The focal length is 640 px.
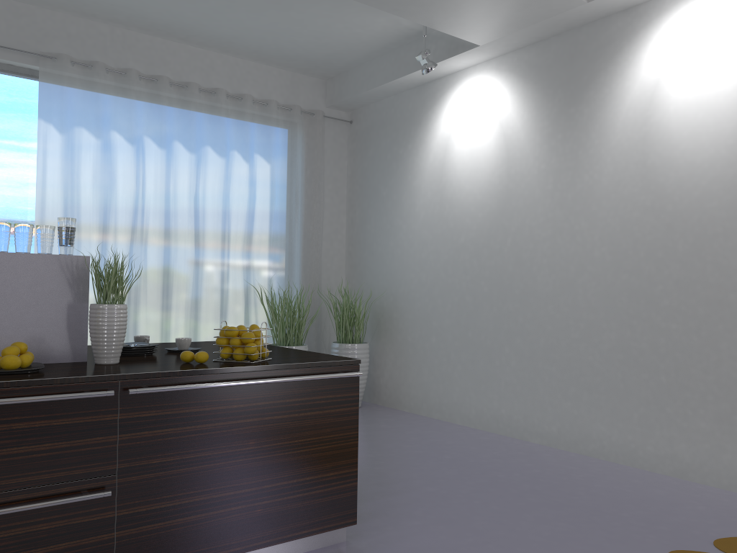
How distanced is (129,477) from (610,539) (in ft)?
7.32

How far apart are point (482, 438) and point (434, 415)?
0.86m

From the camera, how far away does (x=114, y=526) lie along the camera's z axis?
231 centimetres

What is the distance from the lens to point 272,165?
6.52m

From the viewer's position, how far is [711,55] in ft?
13.3

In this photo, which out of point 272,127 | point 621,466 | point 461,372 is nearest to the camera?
point 621,466

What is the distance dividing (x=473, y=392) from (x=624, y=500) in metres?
2.00

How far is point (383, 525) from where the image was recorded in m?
3.20

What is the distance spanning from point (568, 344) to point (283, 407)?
281cm

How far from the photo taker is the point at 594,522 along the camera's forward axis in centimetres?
330

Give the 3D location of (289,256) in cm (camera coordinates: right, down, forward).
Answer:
(-82, -21, 666)

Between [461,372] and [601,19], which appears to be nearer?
[601,19]

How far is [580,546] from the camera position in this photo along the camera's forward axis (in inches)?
117

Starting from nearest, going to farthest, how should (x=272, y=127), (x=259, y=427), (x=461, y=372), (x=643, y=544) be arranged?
1. (x=259, y=427)
2. (x=643, y=544)
3. (x=461, y=372)
4. (x=272, y=127)

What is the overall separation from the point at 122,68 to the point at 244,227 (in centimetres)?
179

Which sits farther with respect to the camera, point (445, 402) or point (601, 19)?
point (445, 402)

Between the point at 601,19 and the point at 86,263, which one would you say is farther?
the point at 601,19

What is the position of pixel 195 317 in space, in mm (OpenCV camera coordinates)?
(-1643, 386, 6058)

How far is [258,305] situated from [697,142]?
13.7 ft

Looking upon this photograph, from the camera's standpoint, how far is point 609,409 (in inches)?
178

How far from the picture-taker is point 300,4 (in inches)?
205

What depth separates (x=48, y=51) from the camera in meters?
5.38

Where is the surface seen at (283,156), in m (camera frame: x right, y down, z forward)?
(-0.89, -1.25, 6.68)
